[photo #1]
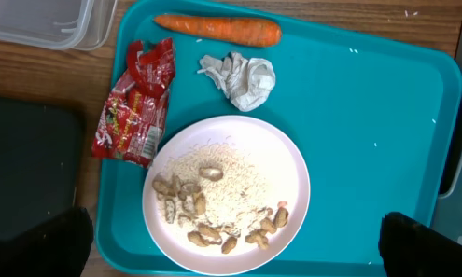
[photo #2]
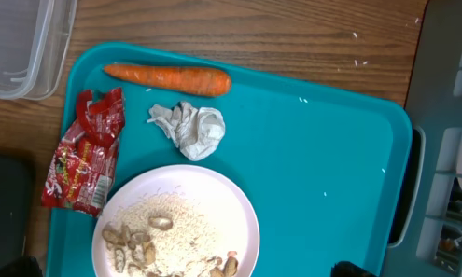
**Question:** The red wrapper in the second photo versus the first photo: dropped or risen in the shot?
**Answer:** dropped

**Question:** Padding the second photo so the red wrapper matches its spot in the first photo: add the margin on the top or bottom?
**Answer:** bottom

